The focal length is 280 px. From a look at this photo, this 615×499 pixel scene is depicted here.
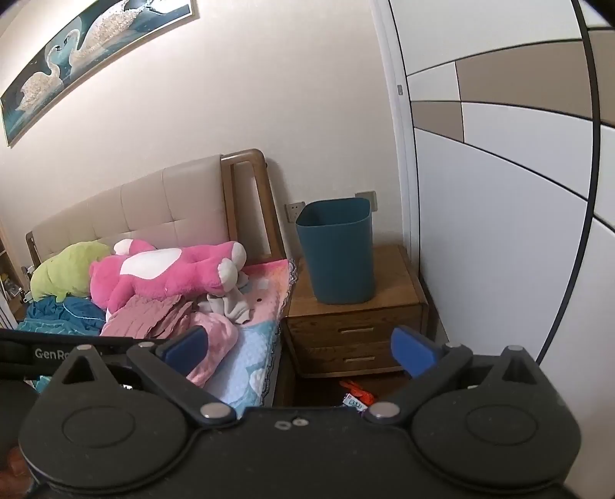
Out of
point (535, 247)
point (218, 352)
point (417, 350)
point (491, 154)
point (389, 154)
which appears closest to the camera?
point (417, 350)

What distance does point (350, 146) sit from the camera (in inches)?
37.71

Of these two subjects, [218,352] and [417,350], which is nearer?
[417,350]

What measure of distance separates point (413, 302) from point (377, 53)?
0.869 metres

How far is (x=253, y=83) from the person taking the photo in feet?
2.785

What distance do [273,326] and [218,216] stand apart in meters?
0.473

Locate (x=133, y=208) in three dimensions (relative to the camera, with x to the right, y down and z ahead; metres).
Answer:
(-0.730, -0.232, 1.034)

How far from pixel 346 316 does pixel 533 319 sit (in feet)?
1.970

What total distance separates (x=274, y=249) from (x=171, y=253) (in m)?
0.400

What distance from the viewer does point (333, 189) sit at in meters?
1.056

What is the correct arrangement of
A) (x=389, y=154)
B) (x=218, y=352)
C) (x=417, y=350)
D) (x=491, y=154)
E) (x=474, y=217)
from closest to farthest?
(x=417, y=350) < (x=491, y=154) < (x=474, y=217) < (x=218, y=352) < (x=389, y=154)

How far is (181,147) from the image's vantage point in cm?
98.6

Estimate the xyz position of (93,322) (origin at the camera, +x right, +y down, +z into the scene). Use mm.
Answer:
(-876, 256, 916)

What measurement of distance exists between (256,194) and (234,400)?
722 millimetres

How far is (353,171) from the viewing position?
1.011 meters

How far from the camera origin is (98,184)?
1.077 metres

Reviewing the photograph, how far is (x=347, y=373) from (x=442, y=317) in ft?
1.418

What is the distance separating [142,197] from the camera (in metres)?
1.008

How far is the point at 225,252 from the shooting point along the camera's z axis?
3.163ft

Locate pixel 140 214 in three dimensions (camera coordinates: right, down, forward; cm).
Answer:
(-68.8, -20.4, 103.9)

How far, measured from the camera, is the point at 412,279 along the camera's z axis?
0.918 meters

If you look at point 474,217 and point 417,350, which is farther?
point 474,217

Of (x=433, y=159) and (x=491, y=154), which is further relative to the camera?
(x=433, y=159)
